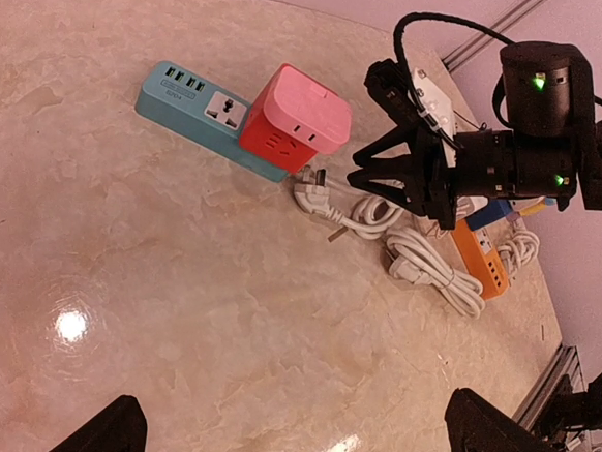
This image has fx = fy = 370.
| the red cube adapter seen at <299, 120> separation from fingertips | 19.4 centimetres |
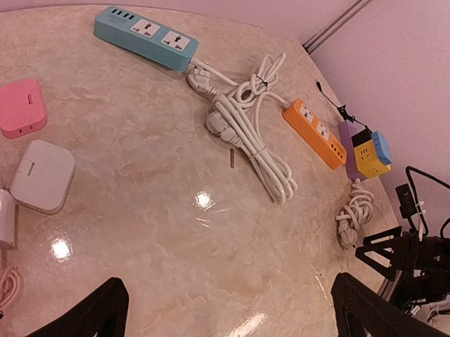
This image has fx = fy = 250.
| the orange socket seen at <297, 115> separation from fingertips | 39.6 centimetres |
